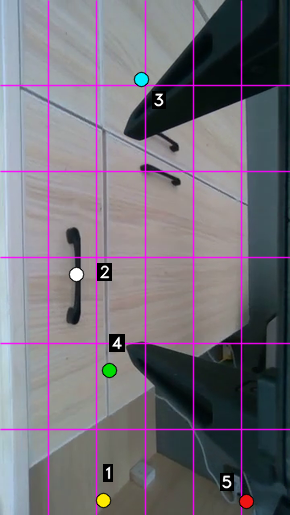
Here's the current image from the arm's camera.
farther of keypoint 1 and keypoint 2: Keypoint 1.
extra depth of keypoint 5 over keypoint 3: 54.8cm.
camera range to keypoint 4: 43.1cm.
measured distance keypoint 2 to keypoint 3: 44.6cm.
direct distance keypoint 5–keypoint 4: 117.0cm.
